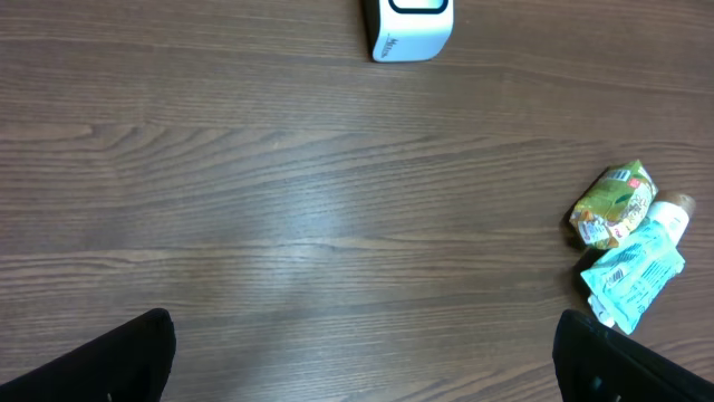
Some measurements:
> The scanner at 412,27 - right of the hand or not? Return a boolean.
true
> Ignoring left-right and up-down, how far ahead of the fingers along the gripper's pointing direction is the scanner at 412,27? In centimeters, please. Roughly is fine.
37 centimetres
